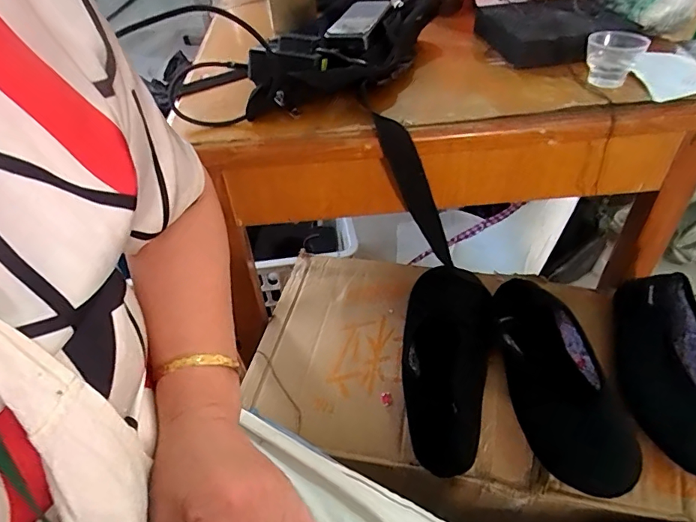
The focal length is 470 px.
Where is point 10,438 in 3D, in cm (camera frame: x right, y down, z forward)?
(-13.0, 6.8, 18.0)

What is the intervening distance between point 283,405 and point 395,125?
34.9cm

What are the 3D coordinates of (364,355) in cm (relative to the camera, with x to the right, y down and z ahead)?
(2.1, 12.0, 59.6)

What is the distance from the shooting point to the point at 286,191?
52.6cm

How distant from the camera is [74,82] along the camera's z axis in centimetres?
20.7

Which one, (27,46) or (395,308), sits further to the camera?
(395,308)

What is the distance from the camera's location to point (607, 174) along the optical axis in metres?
0.523

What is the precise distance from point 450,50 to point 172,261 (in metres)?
0.476

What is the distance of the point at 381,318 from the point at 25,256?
1.617ft

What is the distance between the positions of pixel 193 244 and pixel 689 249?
108.8 centimetres

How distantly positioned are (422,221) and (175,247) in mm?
285

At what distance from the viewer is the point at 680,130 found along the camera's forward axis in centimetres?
47.9

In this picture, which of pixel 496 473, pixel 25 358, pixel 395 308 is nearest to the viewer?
pixel 25 358

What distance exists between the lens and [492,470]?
50.8cm

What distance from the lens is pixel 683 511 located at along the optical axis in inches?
18.46

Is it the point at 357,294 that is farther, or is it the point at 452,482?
the point at 357,294

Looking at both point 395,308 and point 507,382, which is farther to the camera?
point 395,308

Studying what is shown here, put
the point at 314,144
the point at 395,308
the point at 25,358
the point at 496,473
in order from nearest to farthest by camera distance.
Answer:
the point at 25,358
the point at 314,144
the point at 496,473
the point at 395,308

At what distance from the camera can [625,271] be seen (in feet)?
2.012

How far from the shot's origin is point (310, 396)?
0.568m

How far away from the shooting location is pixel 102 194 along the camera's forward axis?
8.63 inches

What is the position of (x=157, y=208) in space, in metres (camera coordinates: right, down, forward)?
(-0.132, -0.037, 0.324)

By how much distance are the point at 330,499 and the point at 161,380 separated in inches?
5.89
